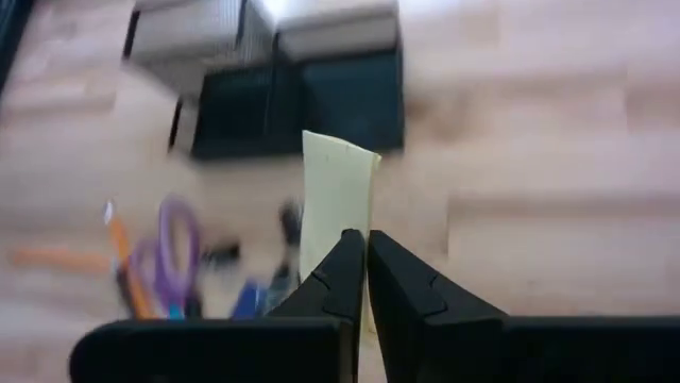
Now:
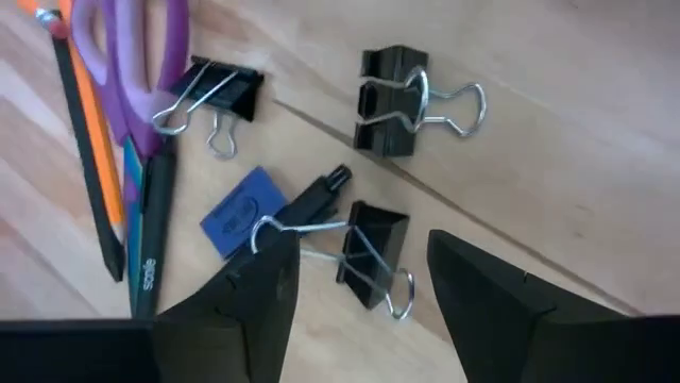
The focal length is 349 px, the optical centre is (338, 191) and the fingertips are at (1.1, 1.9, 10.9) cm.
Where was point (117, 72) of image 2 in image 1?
[162, 270]
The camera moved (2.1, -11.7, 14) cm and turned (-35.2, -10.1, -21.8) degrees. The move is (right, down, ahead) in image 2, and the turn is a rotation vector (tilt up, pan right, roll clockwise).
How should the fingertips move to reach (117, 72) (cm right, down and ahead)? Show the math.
Same point in image 1: (162, 270)
Lens distortion: small
Corrected for the turn = (162, 270) rotated by (35.2, 10.1, 21.8) degrees = (245, -11)
Parallax in x = 245 - 117 = 128 px
Pixels from centre = 245 - 338 = -93 px
Depth = (focal length * move right - pixels from centre * move ahead) / parallax = (349 * 2.1 - (-93) * 14) / 128 = (732.9 - (-1302)) / 128 = 2034.9 / 128 = 15.9 cm
Right of the camera: about -10.2 cm
Down from the camera: about -5.5 cm
From the fingertips = (right, down, depth) - fingertips = (-10.2, -5.5, 15.9) - (1.1, 1.9, 10.9) = (-11.3, -7.4, 5.0) cm
Between the fingers? no
